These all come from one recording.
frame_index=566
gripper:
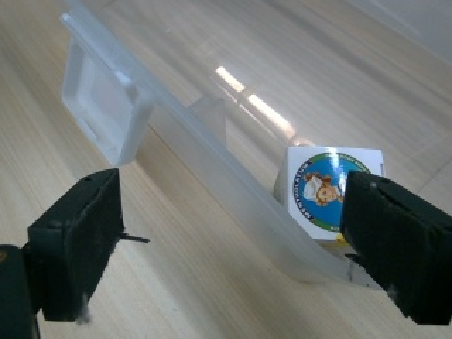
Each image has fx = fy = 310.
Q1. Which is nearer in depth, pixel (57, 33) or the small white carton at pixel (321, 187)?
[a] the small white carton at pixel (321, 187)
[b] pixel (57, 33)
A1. [a] the small white carton at pixel (321, 187)

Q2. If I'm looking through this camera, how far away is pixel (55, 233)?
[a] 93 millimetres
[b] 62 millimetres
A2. [b] 62 millimetres

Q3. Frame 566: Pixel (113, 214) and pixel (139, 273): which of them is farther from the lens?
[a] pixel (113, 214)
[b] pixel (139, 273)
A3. [b] pixel (139, 273)

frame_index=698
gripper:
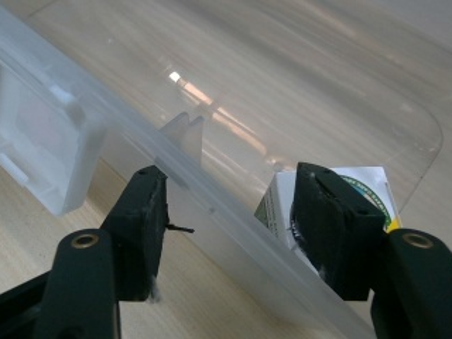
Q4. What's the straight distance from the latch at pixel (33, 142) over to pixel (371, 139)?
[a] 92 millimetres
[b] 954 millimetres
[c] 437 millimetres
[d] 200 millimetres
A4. [d] 200 millimetres

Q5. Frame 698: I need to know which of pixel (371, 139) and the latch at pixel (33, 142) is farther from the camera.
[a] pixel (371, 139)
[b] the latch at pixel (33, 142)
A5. [a] pixel (371, 139)

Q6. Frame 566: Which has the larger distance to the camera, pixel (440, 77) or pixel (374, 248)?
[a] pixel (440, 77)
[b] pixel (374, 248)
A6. [a] pixel (440, 77)

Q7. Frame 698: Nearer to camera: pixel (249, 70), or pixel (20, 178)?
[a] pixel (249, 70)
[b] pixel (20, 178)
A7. [b] pixel (20, 178)

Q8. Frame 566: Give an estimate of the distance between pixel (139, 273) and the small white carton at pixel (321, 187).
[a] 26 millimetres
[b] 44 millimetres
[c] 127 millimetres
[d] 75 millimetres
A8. [c] 127 millimetres

